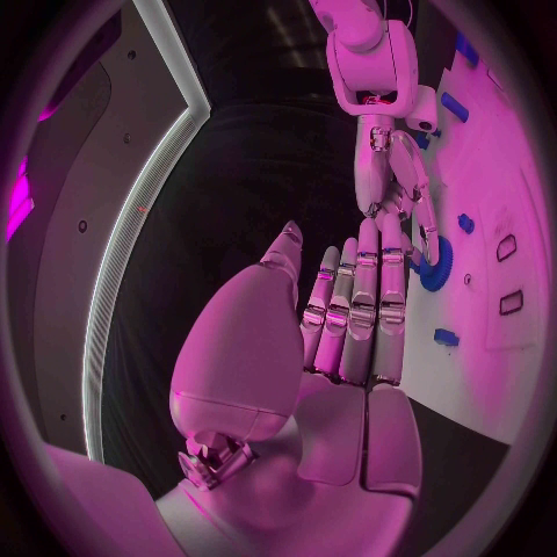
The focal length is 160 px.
Input: Compare the point at column 258, row 212 with the point at column 217, row 154: which one is closer to the camera?
Output: The point at column 258, row 212
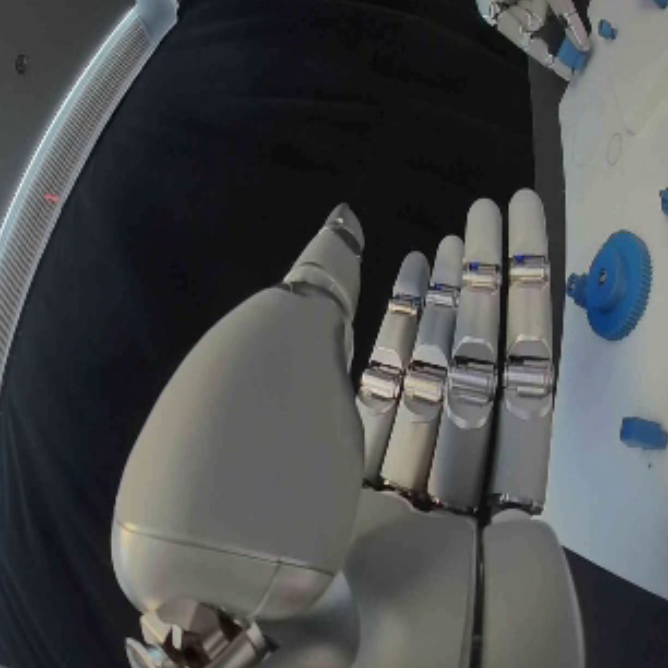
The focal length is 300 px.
Input: Compare the point at column 160, row 162 with the point at column 455, row 164: which one is closer to the camera?
Output: The point at column 455, row 164
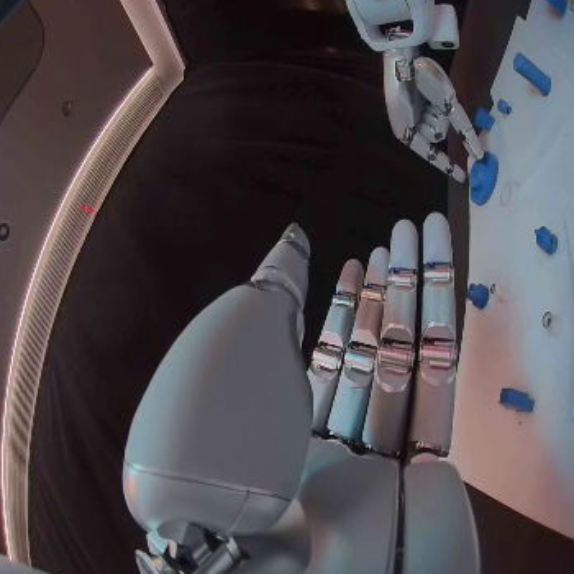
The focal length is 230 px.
Input: Compare the point at column 163, row 110 with the point at column 251, row 222: which one is closer to the camera?
Output: The point at column 251, row 222
